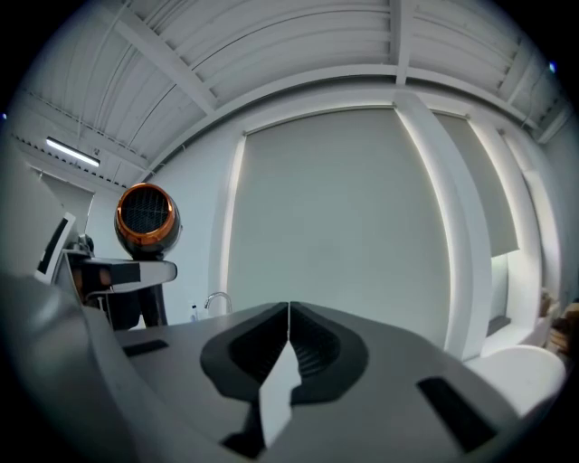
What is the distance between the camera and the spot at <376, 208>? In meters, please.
Seen from the camera, the spot at <376, 208> lies at a depth of 0.723 meters.

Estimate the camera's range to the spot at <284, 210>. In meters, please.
The spot at <284, 210> lies at roughly 0.887 meters from the camera.

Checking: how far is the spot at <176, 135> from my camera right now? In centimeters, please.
The spot at <176, 135> sits 112.6 centimeters from the camera.

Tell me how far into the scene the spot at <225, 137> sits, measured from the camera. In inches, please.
The camera is separated from the spot at <225, 137> by 41.6 inches.

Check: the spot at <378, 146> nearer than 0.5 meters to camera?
No

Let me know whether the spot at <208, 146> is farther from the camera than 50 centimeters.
Yes

